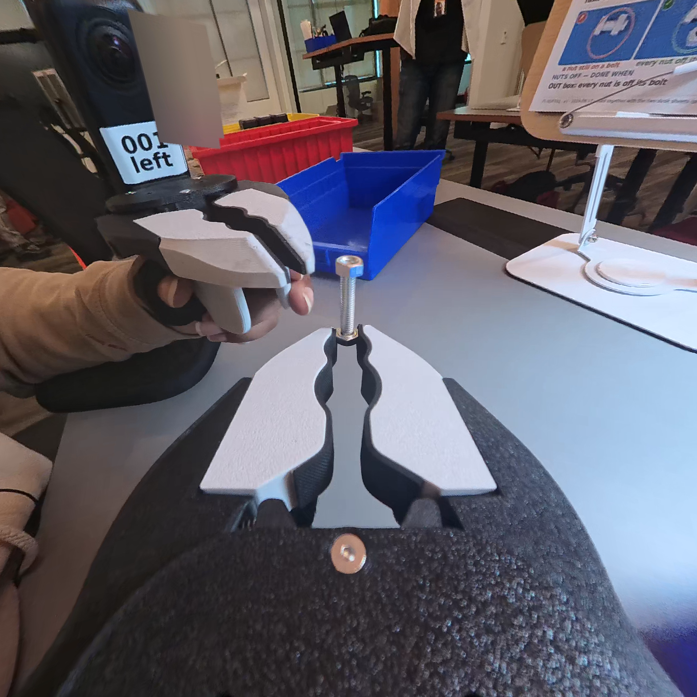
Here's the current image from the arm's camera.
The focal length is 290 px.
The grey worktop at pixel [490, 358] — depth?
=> About 0.285 m.
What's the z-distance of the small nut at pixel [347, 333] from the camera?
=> About 0.123 m.
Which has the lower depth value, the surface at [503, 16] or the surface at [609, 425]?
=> The surface at [609, 425].
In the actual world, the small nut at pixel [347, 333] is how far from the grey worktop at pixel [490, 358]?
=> About 0.214 m.
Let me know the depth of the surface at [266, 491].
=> About 0.064 m.
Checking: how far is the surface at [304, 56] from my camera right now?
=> About 3.076 m.
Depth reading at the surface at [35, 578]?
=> About 0.193 m.
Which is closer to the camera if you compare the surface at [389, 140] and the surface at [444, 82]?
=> The surface at [444, 82].
